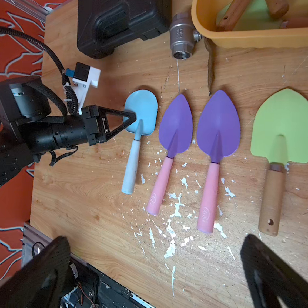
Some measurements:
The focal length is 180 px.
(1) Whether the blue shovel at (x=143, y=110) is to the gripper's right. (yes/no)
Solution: No.
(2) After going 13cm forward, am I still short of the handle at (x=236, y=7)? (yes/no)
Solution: Yes.
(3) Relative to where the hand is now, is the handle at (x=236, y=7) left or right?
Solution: Right.
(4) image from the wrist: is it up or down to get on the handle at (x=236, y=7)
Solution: Up.
